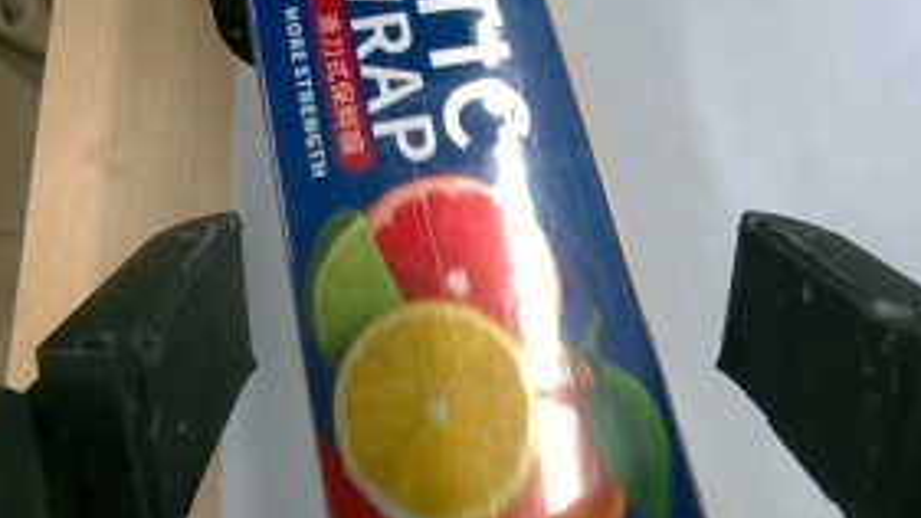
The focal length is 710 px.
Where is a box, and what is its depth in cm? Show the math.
Position in the image: (476, 336)
Endpoints: (291, 264), (608, 210)
Apparent size = sqrt((608 - 291)^2 + (264 - 210)^2) = 322 px
Physical size ≈ 4.7 cm
Distance = focal length * physical size / apparent size = 710 * 4.7 / 322 = 10.4 cm
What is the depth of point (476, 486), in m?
0.093
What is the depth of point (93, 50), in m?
0.255
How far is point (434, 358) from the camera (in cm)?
9.8
